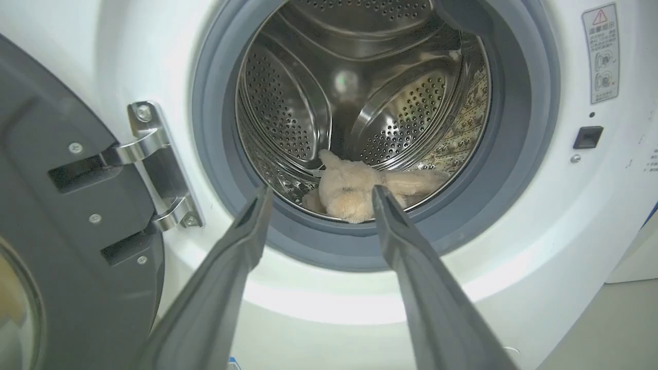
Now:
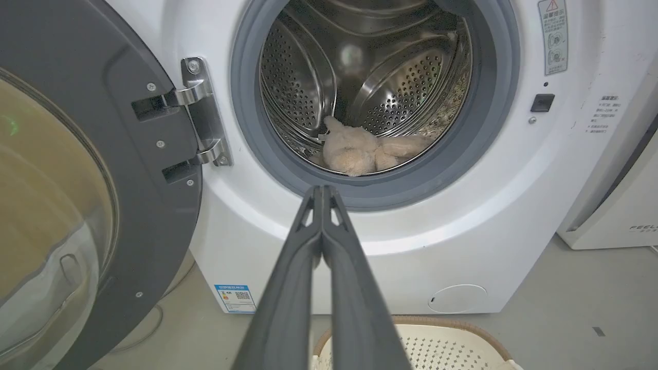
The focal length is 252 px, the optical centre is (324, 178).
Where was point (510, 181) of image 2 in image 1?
[549, 229]
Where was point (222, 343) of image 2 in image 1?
out of view
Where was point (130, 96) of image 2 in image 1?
[46, 164]
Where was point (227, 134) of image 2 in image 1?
[193, 190]
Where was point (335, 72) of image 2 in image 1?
[329, 100]
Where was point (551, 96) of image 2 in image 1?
[598, 129]
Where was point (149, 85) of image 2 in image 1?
[72, 146]
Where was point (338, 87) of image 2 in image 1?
[333, 116]
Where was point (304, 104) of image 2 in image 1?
[298, 134]
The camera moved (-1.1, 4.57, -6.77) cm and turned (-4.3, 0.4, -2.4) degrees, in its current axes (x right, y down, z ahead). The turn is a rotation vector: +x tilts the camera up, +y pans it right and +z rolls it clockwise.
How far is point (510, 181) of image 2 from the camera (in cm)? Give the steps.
Same point in image 1: (549, 229)
Lens distortion: too large to triangulate
Depth ≈ 35.5 cm
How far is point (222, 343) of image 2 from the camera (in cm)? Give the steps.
Same point in image 1: out of view, so can't triangulate
Depth ≈ 53.9 cm
